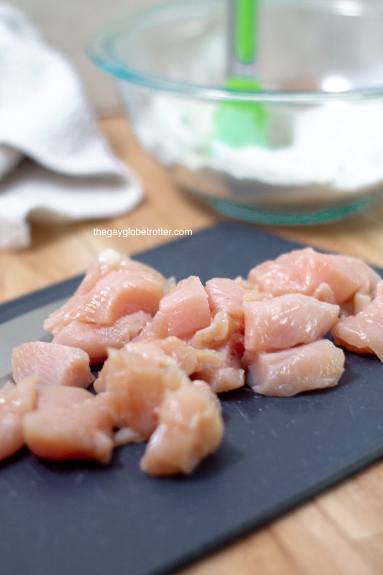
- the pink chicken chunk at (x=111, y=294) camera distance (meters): 0.332
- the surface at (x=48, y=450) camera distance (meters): 0.291
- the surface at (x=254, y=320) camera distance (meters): 0.317
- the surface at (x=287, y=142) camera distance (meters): 0.413
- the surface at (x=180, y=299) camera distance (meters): 0.321
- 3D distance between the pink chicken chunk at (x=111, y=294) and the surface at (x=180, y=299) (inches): 1.1
